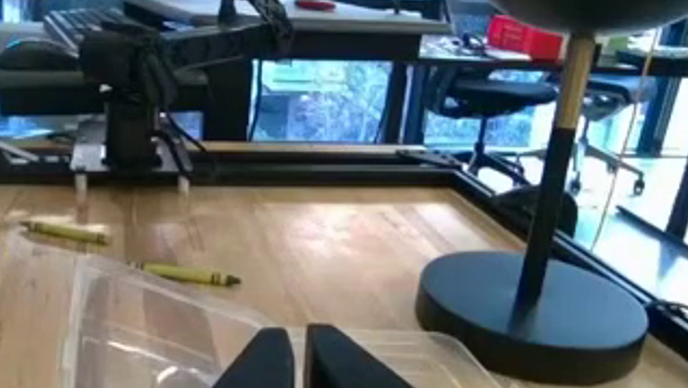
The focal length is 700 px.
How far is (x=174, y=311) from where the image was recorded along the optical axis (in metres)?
0.48

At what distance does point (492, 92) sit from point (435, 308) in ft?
10.09

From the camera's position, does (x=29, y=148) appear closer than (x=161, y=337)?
No

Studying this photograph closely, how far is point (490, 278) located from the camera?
540mm

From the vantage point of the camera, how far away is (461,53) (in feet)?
8.97

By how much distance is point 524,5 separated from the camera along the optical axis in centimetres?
44.7

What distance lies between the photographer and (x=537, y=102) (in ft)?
11.55

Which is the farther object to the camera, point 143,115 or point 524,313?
point 143,115

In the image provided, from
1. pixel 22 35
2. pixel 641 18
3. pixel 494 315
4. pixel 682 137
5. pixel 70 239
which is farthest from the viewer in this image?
pixel 682 137

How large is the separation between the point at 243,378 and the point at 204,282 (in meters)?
0.46

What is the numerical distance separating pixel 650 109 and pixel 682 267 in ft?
3.66

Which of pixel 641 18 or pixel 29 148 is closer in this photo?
pixel 641 18

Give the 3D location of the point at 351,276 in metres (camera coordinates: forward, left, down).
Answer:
(0.577, -0.004, 0.067)

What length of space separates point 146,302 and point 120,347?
0.208 ft

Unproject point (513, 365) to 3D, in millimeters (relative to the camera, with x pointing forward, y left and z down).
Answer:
(459, -104, 108)

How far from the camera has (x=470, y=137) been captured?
3.74 metres

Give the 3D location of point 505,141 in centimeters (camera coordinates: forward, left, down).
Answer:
(377.2, -79.4, -25.6)

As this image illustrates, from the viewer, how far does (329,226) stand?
679 millimetres

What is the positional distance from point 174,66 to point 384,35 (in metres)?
0.52

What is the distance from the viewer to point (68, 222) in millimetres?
604

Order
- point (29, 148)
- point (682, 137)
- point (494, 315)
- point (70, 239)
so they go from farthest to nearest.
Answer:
1. point (682, 137)
2. point (29, 148)
3. point (70, 239)
4. point (494, 315)

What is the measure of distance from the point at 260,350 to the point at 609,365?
419 mm

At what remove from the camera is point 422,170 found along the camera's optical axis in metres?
0.83
